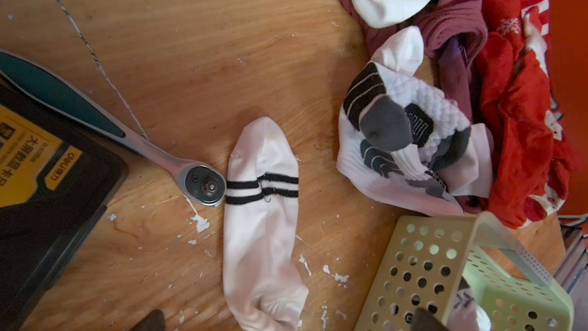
Q1. Looking at this photo, which direction (right or left) should the gripper shift to avoid the black case at pixel 3,251?
A1. right

Q2. Tell me whether the black case at pixel 3,251 needs to go down or up in the image to reach the ratchet wrench at pixel 199,179.
A2. up

Q3. The black case at pixel 3,251 stays where it is. Does the ratchet wrench at pixel 199,179 need to be moved left or right to reach it?
A3. left

Q4. do the fingertips overshoot the black case at pixel 3,251 when the gripper goes 50 millimetres forward?
A4. yes

Q5. Would a 200 millimetres advance along the gripper axis leave the fingertips short of the level of the ratchet wrench at pixel 199,179?
A5. no

